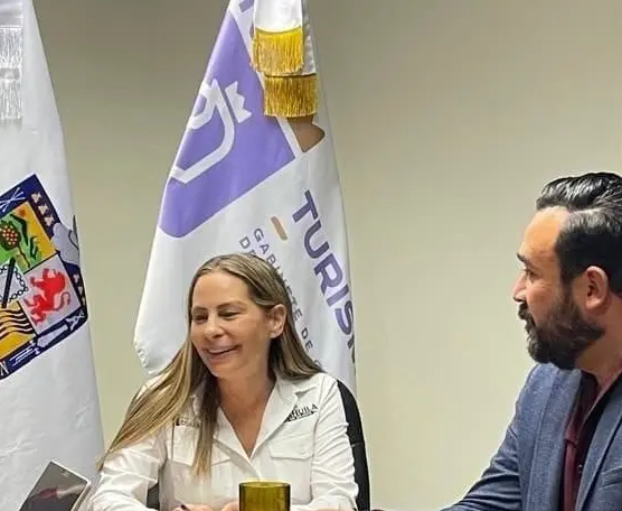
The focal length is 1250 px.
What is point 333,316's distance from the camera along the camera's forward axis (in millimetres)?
3299

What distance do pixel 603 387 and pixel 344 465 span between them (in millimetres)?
733

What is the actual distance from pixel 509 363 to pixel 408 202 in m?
0.59

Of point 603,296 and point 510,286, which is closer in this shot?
point 603,296

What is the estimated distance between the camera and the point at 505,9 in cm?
377

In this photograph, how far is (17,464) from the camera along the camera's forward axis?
303 centimetres

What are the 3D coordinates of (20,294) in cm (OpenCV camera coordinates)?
(-71, 9, 304)

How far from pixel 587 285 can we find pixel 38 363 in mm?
1592

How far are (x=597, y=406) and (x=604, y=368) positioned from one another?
0.20 ft

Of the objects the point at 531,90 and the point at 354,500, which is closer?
the point at 354,500

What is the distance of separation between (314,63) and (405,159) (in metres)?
0.79

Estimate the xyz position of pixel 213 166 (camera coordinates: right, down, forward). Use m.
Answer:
(-0.25, -0.23, 3.25)

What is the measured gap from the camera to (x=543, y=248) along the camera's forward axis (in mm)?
1925

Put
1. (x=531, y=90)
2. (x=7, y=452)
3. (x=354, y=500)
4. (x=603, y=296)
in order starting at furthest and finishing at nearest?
(x=531, y=90), (x=7, y=452), (x=354, y=500), (x=603, y=296)

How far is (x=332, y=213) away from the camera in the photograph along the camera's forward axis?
3353 millimetres

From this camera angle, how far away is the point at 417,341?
156 inches

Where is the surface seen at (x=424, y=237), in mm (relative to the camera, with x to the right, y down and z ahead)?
(353, -58, 3939)

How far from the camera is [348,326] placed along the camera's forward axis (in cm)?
331

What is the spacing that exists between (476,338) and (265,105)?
3.54ft

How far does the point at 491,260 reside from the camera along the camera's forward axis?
382 centimetres

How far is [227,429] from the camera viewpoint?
8.31 feet

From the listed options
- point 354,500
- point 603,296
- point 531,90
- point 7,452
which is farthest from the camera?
point 531,90

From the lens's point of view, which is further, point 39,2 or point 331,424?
point 39,2
